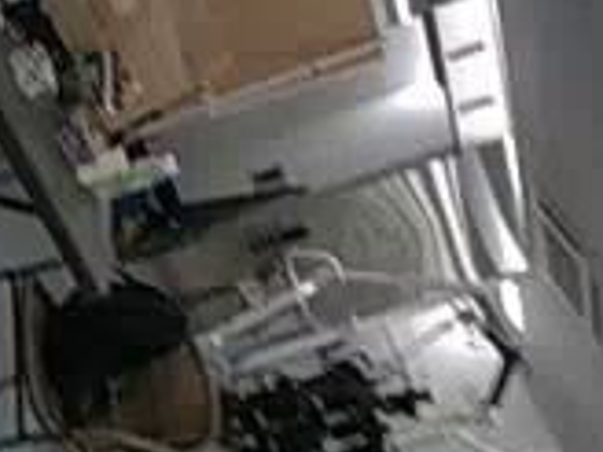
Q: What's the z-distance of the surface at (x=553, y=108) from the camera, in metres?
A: Roughly 4.81 metres from the viewpoint.
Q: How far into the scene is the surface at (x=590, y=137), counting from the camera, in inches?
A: That's 177 inches.
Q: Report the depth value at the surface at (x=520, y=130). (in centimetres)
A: The surface at (x=520, y=130) sits about 545 centimetres away.
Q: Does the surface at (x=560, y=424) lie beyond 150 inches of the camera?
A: Yes
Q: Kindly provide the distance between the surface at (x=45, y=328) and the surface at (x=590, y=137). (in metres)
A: Straight line: 3.37 metres.
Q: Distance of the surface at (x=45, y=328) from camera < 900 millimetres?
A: No
